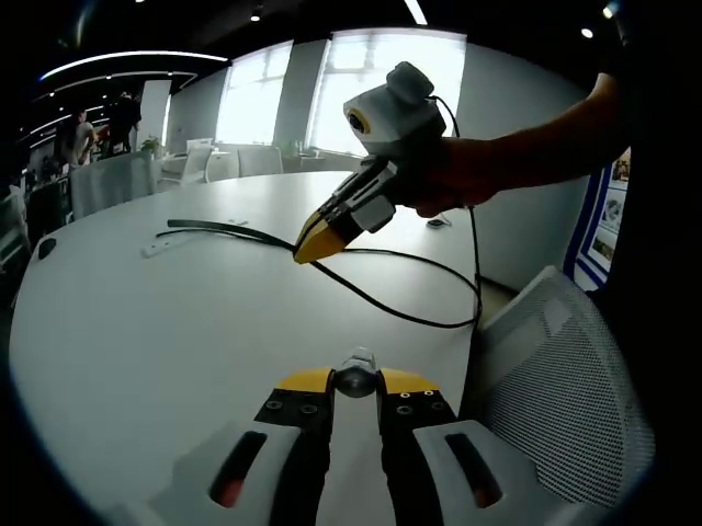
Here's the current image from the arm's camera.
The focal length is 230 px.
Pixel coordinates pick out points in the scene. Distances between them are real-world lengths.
1. Find the distance between pixel <495, 132> and pixel <534, 255>. A rough figure will do.
approx 1.25 metres
2. Note to self: check how much farther pixel <444, 272> is from the camera than pixel <317, 281>. A rough figure will do.
by 0.13 metres
3. How far back from pixel <417, 396> is pixel <495, 132> along the optical axis? A rough figure will do.
That's about 1.52 metres.
